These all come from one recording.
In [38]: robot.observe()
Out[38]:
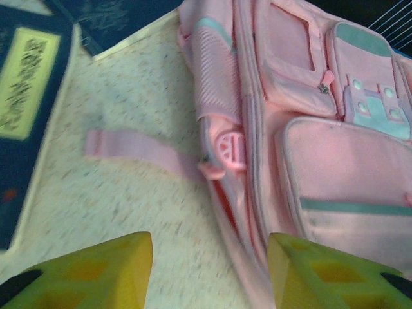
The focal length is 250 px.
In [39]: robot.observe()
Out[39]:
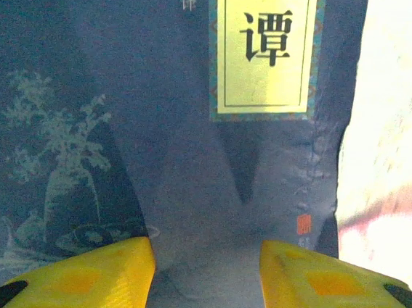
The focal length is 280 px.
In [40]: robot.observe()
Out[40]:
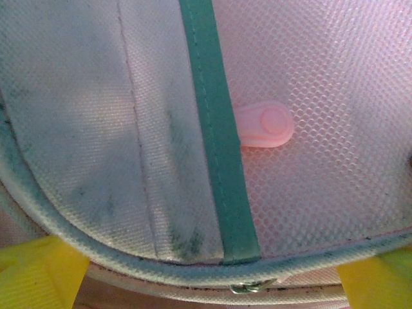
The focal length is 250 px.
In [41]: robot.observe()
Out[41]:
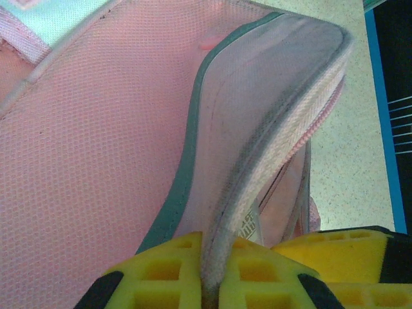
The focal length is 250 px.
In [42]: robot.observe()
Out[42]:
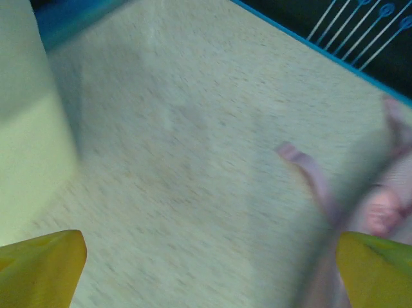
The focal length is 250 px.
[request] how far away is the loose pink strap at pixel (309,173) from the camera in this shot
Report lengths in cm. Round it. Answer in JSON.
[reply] {"estimate_cm": 31}
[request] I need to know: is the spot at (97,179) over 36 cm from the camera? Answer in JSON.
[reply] {"estimate": false}
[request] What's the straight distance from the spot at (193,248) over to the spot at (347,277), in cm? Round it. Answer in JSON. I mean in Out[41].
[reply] {"estimate_cm": 11}
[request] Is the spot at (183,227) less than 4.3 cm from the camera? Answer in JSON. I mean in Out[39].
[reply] {"estimate": false}
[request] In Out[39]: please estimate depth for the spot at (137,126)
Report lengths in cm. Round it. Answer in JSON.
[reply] {"estimate_cm": 9}
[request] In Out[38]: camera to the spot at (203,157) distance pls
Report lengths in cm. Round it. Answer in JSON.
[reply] {"estimate_cm": 21}
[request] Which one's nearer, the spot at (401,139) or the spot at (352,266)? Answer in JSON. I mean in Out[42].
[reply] {"estimate": "spot at (352,266)"}
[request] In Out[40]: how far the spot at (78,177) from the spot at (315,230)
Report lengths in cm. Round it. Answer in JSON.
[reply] {"estimate_cm": 8}
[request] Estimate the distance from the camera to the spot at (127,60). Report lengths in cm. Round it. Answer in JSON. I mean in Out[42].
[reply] {"estimate_cm": 33}
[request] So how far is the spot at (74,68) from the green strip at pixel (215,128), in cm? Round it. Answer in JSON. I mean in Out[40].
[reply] {"estimate_cm": 6}
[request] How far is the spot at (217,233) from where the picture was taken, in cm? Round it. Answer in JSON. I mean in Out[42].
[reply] {"estimate_cm": 25}
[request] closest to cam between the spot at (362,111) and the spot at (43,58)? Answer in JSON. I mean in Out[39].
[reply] {"estimate": "spot at (43,58)"}
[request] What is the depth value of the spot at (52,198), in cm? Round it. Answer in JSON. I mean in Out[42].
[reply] {"estimate_cm": 23}
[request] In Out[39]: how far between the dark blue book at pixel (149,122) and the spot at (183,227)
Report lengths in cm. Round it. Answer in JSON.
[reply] {"estimate_cm": 4}
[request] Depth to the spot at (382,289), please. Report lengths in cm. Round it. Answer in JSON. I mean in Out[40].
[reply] {"estimate_cm": 7}
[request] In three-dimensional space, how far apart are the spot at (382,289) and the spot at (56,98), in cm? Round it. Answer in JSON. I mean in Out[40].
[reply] {"estimate_cm": 12}
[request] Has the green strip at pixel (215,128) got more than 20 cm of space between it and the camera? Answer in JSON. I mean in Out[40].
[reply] {"estimate": false}
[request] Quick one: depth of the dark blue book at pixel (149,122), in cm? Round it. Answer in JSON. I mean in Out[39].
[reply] {"estimate_cm": 9}
